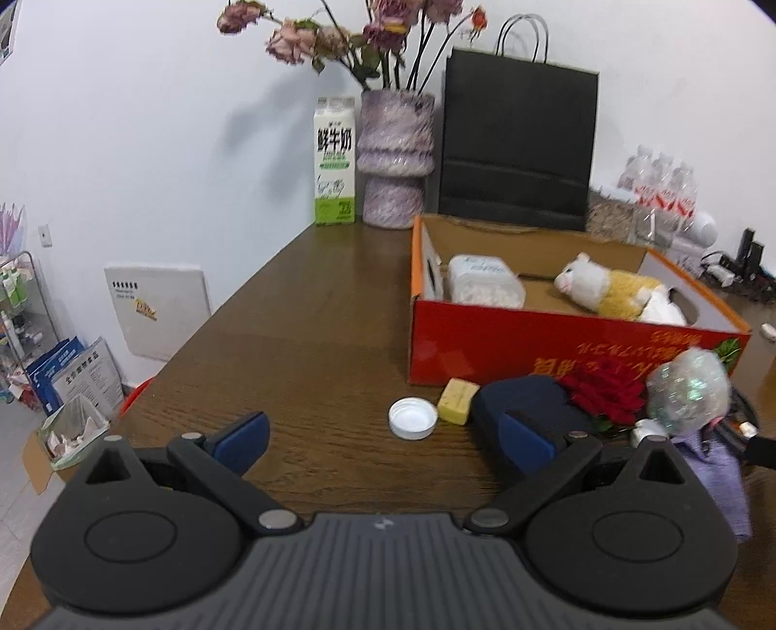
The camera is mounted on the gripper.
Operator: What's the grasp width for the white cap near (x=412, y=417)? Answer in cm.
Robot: approx. 3.1 cm
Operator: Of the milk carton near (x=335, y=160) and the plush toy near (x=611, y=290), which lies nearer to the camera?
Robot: the plush toy
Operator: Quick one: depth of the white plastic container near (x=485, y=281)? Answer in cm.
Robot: approx. 32.9 cm
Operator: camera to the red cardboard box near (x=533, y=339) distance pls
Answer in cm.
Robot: approx. 22.9 cm
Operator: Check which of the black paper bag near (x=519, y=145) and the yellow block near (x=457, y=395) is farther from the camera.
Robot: the black paper bag
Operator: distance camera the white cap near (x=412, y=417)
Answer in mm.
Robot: approx. 223 mm
